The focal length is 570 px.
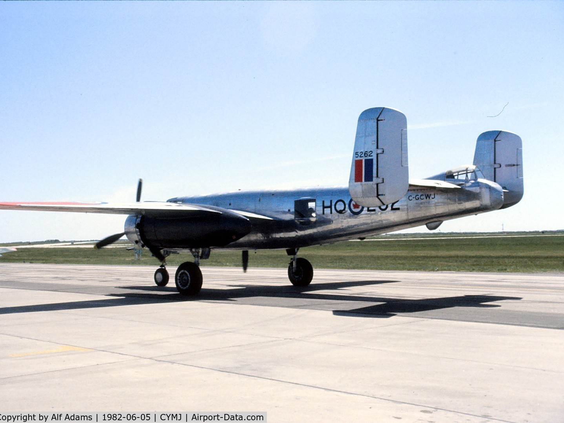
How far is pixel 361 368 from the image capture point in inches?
341

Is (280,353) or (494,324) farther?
(494,324)

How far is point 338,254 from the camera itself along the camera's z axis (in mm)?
59450

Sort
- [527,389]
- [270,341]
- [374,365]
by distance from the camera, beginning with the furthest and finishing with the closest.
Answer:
[270,341] → [374,365] → [527,389]

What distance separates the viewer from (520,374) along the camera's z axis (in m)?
8.06

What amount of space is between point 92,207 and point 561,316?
14.0 m

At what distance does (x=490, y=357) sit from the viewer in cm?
928

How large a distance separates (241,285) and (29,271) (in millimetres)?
22936

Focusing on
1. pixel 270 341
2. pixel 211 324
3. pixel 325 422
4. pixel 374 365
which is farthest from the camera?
pixel 211 324

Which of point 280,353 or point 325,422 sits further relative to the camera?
point 280,353

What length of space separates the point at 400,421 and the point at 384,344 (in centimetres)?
441

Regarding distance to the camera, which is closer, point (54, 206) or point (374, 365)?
point (374, 365)

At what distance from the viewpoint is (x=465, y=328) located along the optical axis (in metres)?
12.2

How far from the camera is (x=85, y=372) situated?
840 centimetres

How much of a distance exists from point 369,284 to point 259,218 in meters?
6.18

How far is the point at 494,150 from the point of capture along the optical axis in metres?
20.0

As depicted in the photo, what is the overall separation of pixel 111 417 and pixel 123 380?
1.65m

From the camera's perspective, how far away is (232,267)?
141ft

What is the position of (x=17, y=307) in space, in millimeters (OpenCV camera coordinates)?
(-8201, 2973, 17343)

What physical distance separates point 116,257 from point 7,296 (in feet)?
160

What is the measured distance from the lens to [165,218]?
2091 centimetres

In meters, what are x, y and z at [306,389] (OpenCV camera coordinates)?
(0.32, 2.35, 7.47)

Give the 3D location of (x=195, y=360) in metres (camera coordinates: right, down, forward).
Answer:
(-1.43, 2.45, 9.28)
